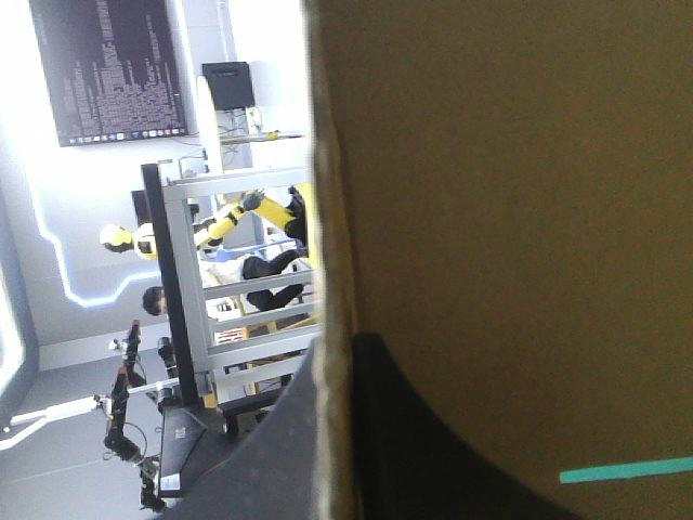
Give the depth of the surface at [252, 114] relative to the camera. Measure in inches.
around 189.7 inches

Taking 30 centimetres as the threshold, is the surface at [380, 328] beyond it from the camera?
no

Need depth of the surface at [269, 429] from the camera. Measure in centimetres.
around 8.0 centimetres

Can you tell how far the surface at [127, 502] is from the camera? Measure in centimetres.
around 350.0 centimetres

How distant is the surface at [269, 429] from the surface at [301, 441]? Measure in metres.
around 0.006 metres

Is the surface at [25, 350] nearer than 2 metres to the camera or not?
no

